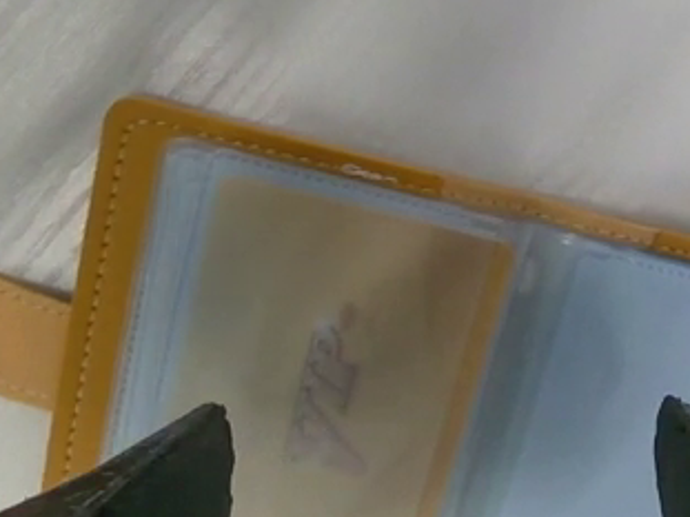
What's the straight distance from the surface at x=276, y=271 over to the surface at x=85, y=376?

roughly 40 millimetres

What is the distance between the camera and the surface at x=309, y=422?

roughly 166 millimetres

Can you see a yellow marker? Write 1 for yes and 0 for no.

0

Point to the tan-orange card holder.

x=489, y=427

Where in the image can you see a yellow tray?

not in this picture

